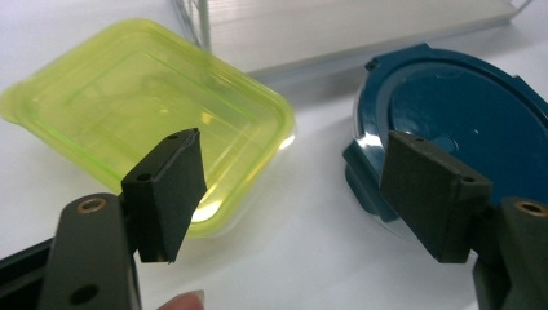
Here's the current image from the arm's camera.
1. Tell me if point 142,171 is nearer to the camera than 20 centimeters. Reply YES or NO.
YES
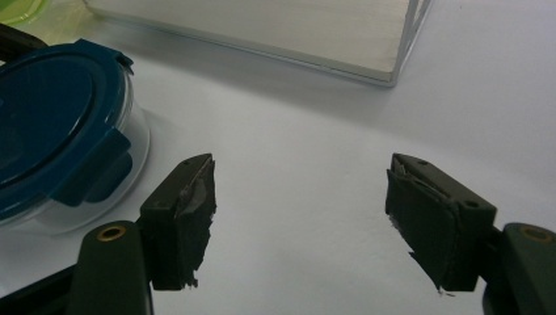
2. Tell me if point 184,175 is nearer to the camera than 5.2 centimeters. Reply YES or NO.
NO
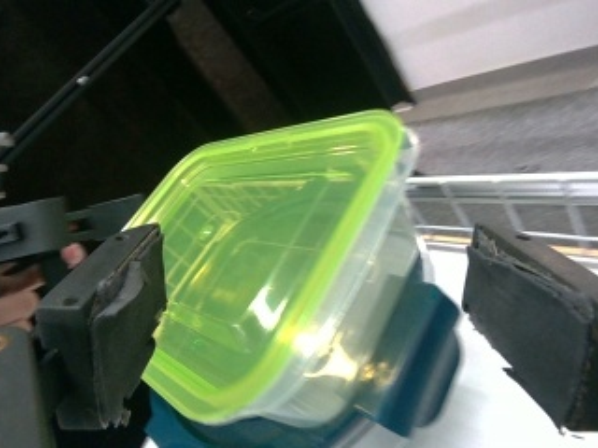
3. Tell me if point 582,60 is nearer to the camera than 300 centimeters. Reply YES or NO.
YES
